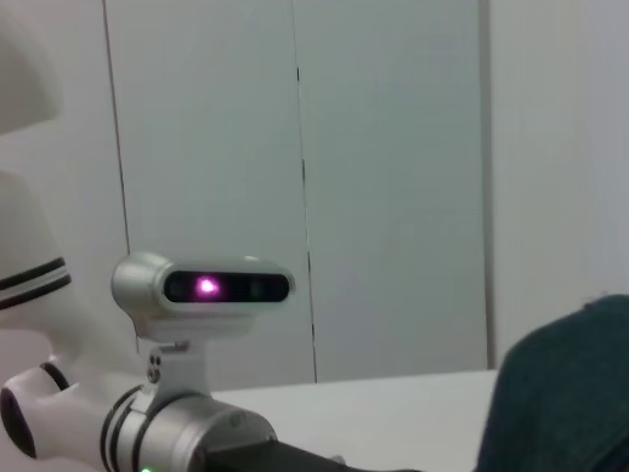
the spot at pixel (446, 158) z-depth (meters): 1.42
the spot at pixel (311, 288) z-depth (meters): 1.48
the spot at pixel (230, 244) z-depth (meters): 1.47
